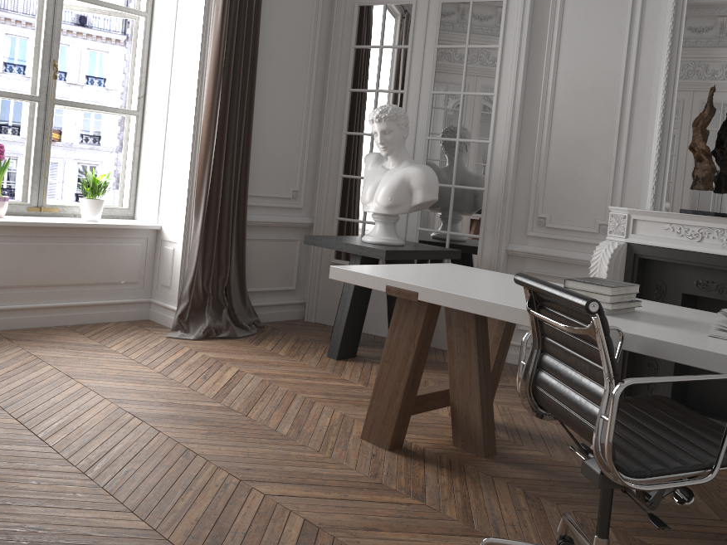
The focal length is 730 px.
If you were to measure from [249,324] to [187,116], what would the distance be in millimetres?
1537

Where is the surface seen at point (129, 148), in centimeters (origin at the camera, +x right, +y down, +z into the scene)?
(-178, -94, 550)

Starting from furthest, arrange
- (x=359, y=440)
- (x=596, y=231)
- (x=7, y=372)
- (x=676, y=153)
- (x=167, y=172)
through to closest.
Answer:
(x=167, y=172), (x=596, y=231), (x=676, y=153), (x=7, y=372), (x=359, y=440)

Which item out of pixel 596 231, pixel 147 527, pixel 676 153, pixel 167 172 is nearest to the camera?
pixel 147 527

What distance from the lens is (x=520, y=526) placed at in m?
2.68

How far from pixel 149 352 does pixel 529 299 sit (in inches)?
114

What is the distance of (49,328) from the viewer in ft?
15.7

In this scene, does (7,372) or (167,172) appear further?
(167,172)

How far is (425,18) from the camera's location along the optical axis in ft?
17.1

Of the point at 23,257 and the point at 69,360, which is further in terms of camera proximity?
the point at 23,257

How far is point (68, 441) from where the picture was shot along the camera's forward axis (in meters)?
3.01

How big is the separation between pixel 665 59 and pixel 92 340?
156 inches

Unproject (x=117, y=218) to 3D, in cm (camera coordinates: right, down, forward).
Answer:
(-182, -40, 541)

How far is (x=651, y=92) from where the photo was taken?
15.0 feet

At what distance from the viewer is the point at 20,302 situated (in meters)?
4.71

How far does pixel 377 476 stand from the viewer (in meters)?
2.98

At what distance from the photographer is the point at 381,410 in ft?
10.8

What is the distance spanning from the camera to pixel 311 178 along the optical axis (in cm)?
580

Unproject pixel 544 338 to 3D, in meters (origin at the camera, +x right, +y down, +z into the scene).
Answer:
(0.55, 0.20, 2.24)

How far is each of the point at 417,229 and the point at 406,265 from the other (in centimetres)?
167

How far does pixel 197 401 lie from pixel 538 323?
79.0 inches

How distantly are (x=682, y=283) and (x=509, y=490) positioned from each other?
192 centimetres
